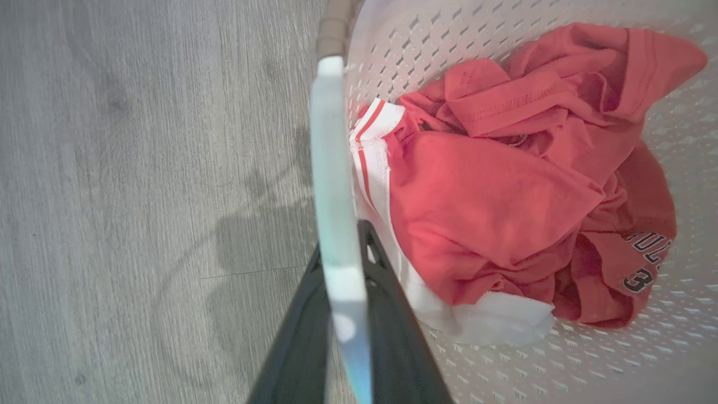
**Question:** What's the depth of the spot at pixel (607, 223) in this frame? Report lengths in millimetres. Answer in JSON.
**Answer:** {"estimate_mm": 217}

**Question:** Work out whether the spot at pixel (208, 84) or the spot at pixel (622, 115) is the more distant one. Answer in JSON.
**Answer:** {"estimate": "spot at pixel (208, 84)"}

**Question:** Depth of the spot at pixel (61, 312) from the viewer? Report lengths in millimetres. Answer in JSON.
**Answer:** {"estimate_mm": 234}

**Question:** As seen in the photo, which lies farther from the camera: the spot at pixel (63, 77) or the spot at pixel (542, 298)? Answer in JSON.
**Answer:** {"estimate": "spot at pixel (63, 77)"}

**Question:** How far from the camera would you say the spot at pixel (165, 153) is? Report lengths in millimetres. Answer in JSON.
**Answer:** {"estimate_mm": 241}

**Question:** Distance from the spot at pixel (61, 312) to the spot at pixel (607, 223)? Report lengths in millimetres. Answer in JSON.
**Answer:** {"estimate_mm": 480}

**Question:** Can you estimate how far the spot at pixel (622, 115) is from the spot at pixel (165, 153)? Report lengths in millimetres. Answer in JSON.
**Answer:** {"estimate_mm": 361}

